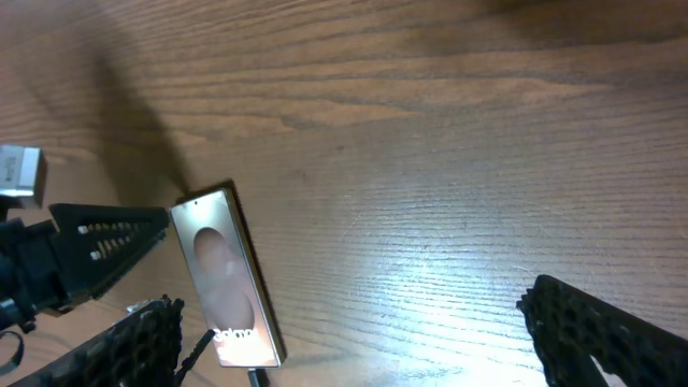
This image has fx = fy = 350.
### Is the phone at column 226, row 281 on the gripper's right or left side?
left

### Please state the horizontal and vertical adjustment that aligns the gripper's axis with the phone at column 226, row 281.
left 10.3 cm, then down 13.0 cm

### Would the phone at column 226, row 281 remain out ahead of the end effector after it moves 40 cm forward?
no

